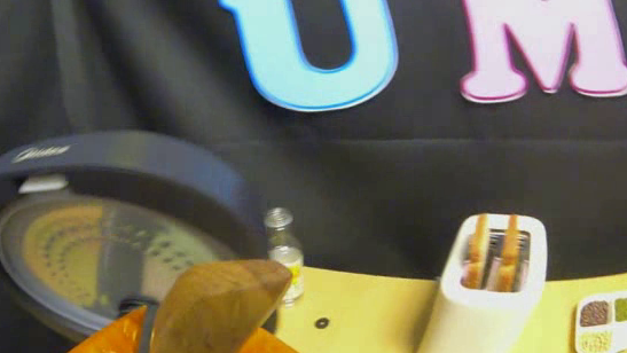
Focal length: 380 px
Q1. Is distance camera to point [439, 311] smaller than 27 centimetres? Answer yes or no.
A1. no

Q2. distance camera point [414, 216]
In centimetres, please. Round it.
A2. Around 71 centimetres.

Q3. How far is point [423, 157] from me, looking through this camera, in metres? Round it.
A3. The depth is 0.65 metres.

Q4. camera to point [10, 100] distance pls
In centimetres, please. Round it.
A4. About 68 centimetres from the camera.

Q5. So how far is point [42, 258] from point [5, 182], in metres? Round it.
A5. My estimate is 0.10 metres.

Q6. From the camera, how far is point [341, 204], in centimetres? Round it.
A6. Roughly 74 centimetres from the viewpoint.

